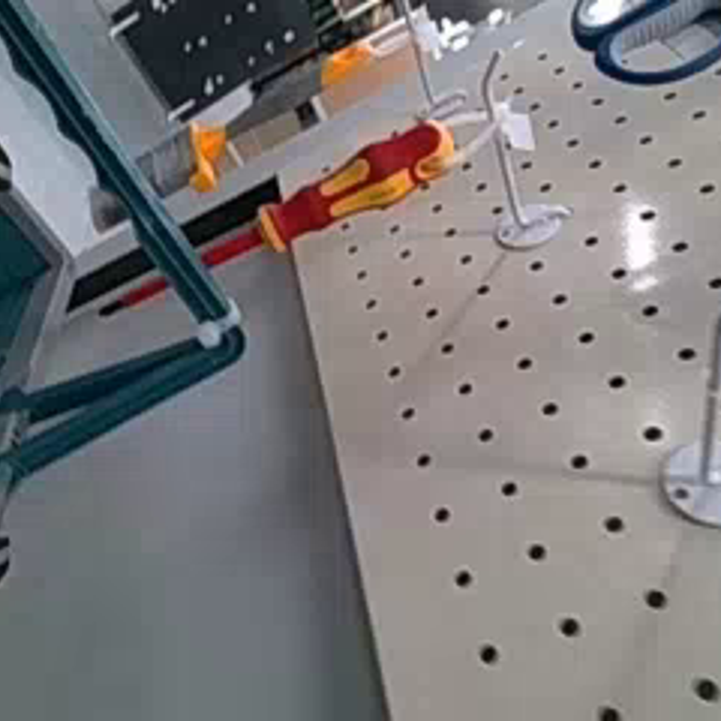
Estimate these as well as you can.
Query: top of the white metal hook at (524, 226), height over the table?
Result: It reaches 105 millimeters.
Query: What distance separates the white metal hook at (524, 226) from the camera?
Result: 350 millimeters from the camera.
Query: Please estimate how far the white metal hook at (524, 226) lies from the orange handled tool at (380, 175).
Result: approx 97 millimeters
